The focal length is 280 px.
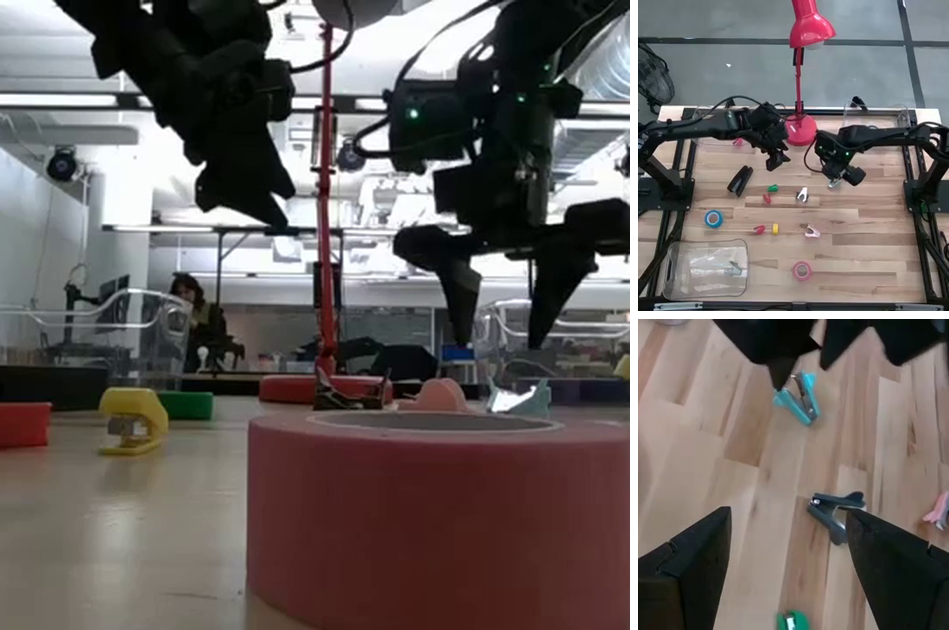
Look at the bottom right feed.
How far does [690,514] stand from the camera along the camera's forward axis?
251 mm

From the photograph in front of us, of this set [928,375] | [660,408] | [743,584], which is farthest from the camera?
[928,375]

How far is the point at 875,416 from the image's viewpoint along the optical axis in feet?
1.20

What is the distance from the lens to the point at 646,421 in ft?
0.86

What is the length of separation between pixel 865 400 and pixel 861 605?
24.0cm

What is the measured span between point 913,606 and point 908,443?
327mm

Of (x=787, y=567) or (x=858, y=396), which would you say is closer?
(x=787, y=567)

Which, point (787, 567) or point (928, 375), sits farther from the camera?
point (928, 375)

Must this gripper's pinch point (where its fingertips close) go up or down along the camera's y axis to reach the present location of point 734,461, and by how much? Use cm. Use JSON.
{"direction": "up", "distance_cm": 3.4}

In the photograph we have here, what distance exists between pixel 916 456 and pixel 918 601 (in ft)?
1.07

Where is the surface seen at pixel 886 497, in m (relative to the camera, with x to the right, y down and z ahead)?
(0.105, 0.026, 0.331)

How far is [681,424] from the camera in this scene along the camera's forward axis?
275mm

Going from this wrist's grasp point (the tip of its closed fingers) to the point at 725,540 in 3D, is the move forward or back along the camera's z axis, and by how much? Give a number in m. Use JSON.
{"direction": "back", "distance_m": 0.018}

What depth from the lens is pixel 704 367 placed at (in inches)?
11.98

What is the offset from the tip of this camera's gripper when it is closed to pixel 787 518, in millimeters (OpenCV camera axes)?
(-5, 24, 173)

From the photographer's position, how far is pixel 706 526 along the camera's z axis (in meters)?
0.08

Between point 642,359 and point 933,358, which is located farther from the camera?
point 933,358

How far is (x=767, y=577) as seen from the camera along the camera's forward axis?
25.8cm

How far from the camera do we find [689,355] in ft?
0.99

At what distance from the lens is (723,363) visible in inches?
12.36

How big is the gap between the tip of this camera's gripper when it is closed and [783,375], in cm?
15.9

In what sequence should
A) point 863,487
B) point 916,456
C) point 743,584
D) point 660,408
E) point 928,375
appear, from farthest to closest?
1. point 928,375
2. point 916,456
3. point 863,487
4. point 660,408
5. point 743,584

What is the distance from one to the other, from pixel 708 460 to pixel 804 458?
0.342ft

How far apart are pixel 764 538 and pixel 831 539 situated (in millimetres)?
70

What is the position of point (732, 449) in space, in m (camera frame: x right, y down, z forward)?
(-0.063, -0.025, 0.285)

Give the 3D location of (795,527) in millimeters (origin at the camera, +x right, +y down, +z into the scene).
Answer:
(1, 53, 283)
